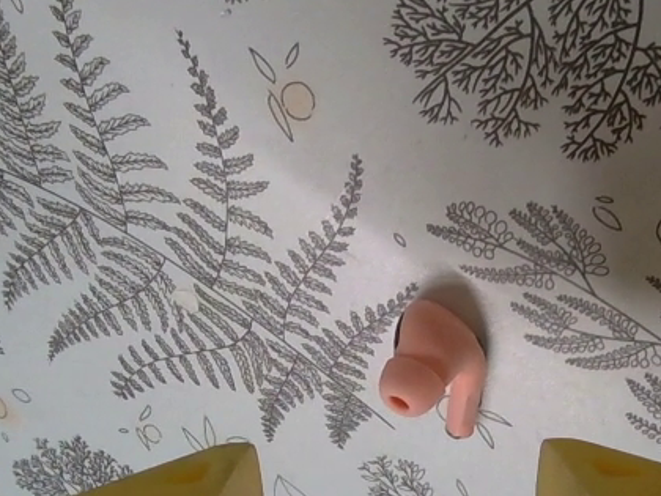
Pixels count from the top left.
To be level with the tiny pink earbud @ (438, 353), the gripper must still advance 0.026 metres.
